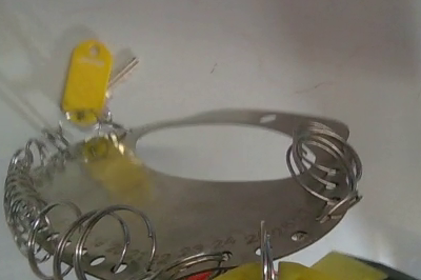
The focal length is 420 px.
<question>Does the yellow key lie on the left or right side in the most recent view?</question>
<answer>left</answer>
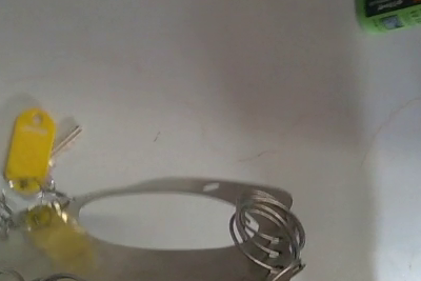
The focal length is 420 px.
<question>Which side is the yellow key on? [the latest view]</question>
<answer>left</answer>
